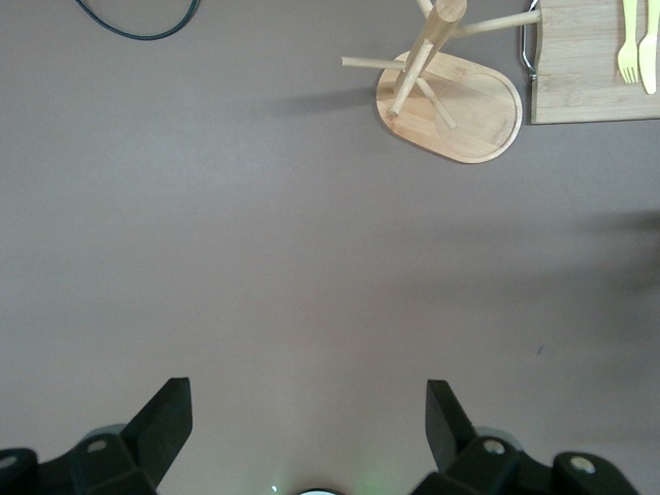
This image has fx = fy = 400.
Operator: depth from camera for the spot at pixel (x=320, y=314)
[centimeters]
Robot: 65.6
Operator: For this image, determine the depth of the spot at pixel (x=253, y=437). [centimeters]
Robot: 69.8
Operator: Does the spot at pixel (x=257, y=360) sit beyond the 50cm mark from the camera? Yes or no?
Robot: Yes
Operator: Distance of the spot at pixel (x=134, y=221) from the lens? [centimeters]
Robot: 63.8
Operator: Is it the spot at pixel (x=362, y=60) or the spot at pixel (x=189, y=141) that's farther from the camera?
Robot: spot at pixel (x=189, y=141)
